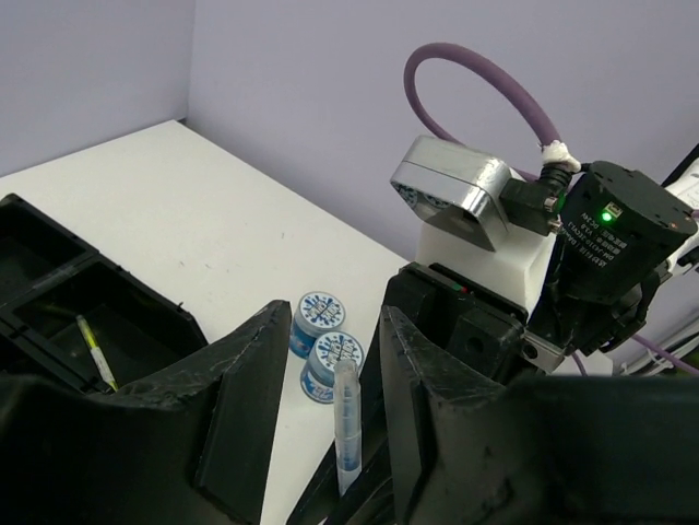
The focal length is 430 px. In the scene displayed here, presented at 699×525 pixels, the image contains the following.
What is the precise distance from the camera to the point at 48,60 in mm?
600

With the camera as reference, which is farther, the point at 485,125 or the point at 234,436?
the point at 485,125

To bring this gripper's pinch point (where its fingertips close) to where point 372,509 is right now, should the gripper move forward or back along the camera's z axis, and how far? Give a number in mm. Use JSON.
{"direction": "forward", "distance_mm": 24}

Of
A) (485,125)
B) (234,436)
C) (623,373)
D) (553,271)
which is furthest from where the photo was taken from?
(623,373)

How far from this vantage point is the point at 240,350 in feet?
0.324

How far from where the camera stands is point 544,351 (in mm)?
171

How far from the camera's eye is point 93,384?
1.280 ft

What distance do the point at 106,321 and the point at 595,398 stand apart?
58.3 cm

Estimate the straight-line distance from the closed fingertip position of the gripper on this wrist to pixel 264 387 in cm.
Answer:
4.3

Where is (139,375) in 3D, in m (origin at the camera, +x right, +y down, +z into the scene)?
(-0.240, 0.124, 0.486)

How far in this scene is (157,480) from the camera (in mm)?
58

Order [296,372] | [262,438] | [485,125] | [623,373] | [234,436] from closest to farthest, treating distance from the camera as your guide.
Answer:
[234,436]
[262,438]
[296,372]
[485,125]
[623,373]

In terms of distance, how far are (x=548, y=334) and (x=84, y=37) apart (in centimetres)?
74.0

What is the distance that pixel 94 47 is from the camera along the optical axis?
0.649 metres

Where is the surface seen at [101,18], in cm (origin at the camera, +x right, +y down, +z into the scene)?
(-37.0, -36.9, 63.1)

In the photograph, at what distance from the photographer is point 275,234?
0.734 m

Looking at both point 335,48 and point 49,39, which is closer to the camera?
point 49,39

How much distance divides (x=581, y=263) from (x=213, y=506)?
0.197m

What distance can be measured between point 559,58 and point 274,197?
506mm

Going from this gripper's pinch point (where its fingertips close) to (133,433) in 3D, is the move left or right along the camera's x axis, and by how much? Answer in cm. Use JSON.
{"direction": "left", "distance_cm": 1.8}

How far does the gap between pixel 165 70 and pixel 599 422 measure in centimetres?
92.5

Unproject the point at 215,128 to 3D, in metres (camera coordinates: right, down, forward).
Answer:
(-0.280, -0.288, 0.895)

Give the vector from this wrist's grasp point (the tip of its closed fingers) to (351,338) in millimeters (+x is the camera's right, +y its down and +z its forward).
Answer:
(8, 73, 389)

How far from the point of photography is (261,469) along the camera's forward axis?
11.0 cm

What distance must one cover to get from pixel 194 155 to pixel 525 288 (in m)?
0.773

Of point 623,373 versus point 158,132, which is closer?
point 623,373

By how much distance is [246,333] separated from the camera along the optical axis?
0.112m
